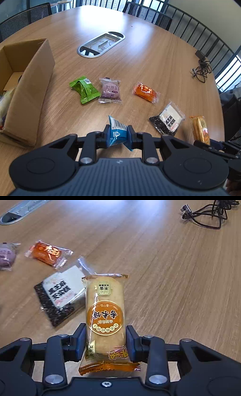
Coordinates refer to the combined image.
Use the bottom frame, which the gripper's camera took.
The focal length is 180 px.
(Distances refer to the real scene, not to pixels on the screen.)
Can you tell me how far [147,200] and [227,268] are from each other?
0.262 metres

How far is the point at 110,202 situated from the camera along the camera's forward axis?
388 millimetres

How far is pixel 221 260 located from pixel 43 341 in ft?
1.076

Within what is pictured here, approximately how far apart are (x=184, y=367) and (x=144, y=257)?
231mm

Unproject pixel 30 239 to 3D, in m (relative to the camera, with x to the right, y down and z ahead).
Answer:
(-0.177, -0.115, 0.307)

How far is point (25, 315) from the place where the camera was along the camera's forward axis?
0.714 ft

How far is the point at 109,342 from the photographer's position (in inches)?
5.09

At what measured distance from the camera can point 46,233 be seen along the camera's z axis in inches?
12.51

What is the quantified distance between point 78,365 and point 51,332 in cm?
6.0

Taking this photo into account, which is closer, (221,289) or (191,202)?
(221,289)

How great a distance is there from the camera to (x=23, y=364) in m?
0.066

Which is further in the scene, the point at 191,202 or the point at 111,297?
the point at 191,202

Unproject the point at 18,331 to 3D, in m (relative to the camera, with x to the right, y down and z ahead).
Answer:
(-0.134, 0.046, 0.204)

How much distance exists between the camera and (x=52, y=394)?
0.049 m

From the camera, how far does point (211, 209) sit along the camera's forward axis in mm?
400

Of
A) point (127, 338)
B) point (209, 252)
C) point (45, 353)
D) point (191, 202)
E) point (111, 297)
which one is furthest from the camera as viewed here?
point (191, 202)

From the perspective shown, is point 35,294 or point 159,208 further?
point 159,208

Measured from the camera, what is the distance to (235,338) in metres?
0.210

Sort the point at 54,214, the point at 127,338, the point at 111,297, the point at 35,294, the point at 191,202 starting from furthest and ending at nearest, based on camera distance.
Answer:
1. the point at 191,202
2. the point at 54,214
3. the point at 35,294
4. the point at 111,297
5. the point at 127,338

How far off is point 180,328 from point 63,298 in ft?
0.507

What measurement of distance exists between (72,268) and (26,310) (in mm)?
89

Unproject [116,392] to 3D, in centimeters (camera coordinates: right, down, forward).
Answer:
(-0.1, 3.2, 5.3)

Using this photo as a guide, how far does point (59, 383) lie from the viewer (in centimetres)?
5.5
